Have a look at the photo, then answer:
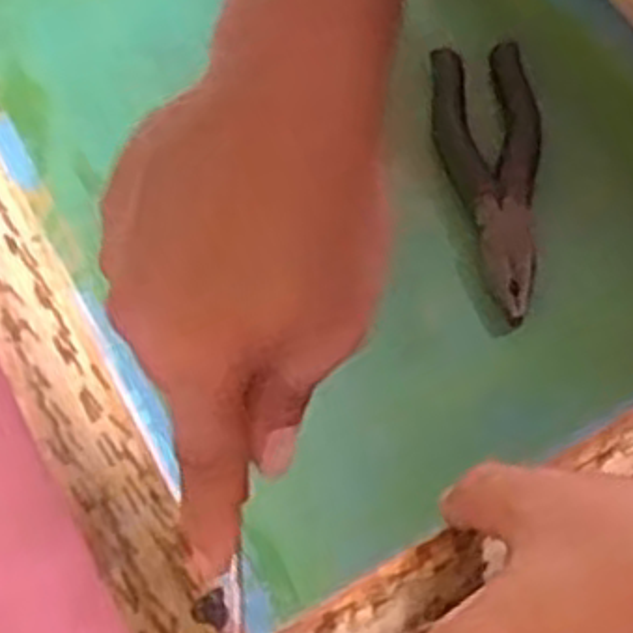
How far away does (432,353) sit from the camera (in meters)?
0.494

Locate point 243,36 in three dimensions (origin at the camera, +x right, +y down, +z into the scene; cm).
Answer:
(-2.2, -8.5, 34.7)

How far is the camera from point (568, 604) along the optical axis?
0.352m

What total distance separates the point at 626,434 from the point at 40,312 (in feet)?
0.766

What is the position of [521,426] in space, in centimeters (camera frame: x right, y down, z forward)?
(8.7, 4.6, 48.8)

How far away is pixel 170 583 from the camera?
0.421 metres

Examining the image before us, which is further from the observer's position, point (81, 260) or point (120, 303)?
point (81, 260)

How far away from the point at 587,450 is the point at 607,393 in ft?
0.224

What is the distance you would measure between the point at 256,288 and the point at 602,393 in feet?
0.680

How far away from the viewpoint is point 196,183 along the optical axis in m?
0.354

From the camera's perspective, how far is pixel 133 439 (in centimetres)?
44.5

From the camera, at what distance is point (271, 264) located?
0.344m

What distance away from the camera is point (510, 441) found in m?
0.486

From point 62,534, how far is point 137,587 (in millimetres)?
61

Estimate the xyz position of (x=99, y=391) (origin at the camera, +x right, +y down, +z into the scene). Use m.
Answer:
(-0.081, 0.027, 0.458)

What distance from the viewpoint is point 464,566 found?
0.417 metres

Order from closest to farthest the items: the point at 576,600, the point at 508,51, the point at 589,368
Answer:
the point at 576,600 → the point at 589,368 → the point at 508,51

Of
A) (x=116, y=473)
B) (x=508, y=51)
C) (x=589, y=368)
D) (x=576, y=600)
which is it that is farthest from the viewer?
(x=508, y=51)

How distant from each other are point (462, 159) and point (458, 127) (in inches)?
0.66

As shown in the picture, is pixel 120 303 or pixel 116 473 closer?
pixel 120 303

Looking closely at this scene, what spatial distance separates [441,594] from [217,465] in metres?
0.097

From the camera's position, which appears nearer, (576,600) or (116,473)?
(576,600)

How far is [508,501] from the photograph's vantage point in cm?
38.0
